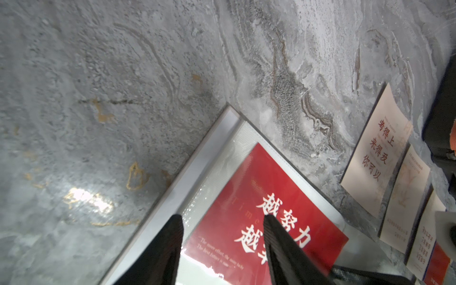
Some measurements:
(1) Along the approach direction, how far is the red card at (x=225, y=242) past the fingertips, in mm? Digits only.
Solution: 12
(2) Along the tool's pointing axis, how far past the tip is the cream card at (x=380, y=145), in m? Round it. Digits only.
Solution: 0.12
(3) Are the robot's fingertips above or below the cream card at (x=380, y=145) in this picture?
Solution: below
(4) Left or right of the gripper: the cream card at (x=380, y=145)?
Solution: right
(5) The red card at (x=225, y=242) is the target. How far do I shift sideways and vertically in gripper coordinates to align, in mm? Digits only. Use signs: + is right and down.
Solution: [1, 36]
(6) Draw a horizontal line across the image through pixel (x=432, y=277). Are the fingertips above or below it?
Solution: above
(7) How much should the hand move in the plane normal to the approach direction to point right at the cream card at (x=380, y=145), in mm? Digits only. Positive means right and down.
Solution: [213, 22]
